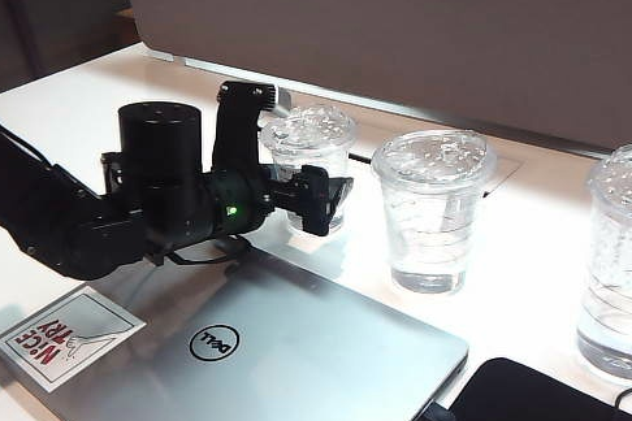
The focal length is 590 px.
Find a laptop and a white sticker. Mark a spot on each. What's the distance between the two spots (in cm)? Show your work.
Laptop: pixel (254, 380), depth ≈ 43.8 cm
White sticker: pixel (66, 337), depth ≈ 49.8 cm
Offset in the image plane ≈ 16.2 cm
Depth offset = 49.8 - 43.8 = 6.0 cm
Total distance = √(offset in the image plane² + depth offset²) = √(16.2² + 6.0²) = 17.3 cm
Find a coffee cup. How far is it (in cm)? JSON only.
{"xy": [307, 157], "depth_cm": 55.2}
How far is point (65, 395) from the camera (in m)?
0.45
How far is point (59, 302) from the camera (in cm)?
53.6
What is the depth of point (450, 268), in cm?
50.2
